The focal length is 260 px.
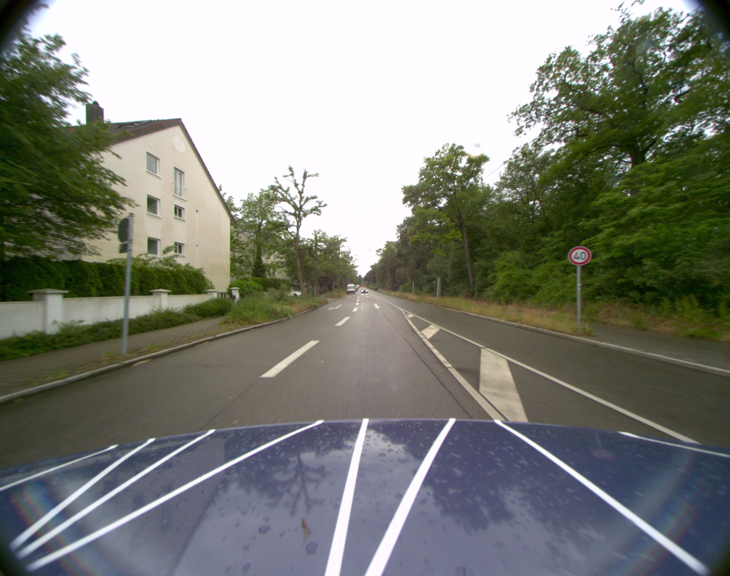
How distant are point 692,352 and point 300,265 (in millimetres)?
20474

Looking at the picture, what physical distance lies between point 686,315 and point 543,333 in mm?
4937

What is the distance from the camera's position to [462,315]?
1534cm

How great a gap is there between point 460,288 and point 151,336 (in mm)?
31380

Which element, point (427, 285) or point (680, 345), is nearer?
point (680, 345)

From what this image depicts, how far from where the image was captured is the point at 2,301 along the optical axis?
6.31 meters

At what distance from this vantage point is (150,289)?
10741 mm

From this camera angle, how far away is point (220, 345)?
7694 millimetres

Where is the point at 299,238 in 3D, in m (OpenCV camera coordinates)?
(-5.58, -4.33, 21.40)

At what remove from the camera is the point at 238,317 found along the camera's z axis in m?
10.7

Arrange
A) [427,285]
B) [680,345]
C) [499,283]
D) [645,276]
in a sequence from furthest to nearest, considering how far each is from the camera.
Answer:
[427,285]
[499,283]
[645,276]
[680,345]

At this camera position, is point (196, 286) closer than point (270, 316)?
No

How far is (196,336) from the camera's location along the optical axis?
27.6 ft

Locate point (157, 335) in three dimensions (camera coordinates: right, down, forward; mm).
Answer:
(-7372, 1566, 9043)

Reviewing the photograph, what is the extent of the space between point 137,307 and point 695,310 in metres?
20.9

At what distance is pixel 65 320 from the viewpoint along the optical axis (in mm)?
7280

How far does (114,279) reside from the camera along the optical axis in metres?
9.11

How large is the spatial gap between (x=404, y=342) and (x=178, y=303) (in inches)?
425

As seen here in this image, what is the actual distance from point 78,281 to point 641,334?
768 inches

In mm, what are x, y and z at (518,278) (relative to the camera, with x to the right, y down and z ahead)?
(11742, -949, 19860)

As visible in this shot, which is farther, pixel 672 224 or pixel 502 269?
pixel 502 269

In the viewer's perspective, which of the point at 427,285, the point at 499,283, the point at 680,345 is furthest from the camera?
the point at 427,285

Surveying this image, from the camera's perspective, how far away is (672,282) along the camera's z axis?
9.82 metres
